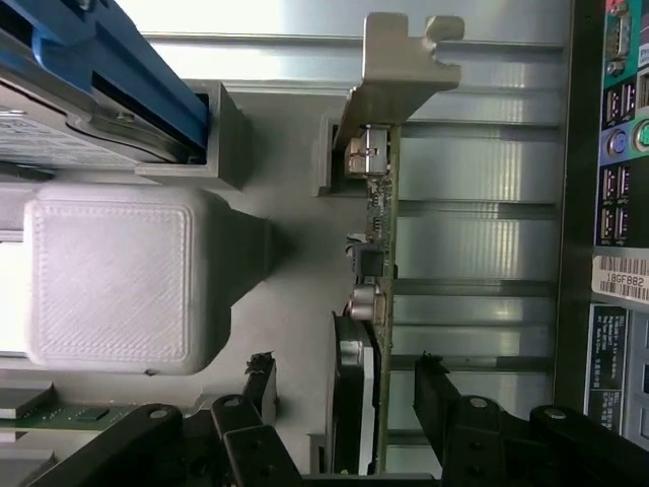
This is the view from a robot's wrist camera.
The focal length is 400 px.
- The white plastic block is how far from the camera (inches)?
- 2.2 inches.
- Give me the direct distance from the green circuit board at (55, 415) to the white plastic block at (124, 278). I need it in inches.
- 7.0 inches.
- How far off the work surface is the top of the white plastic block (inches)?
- 5.6 inches.
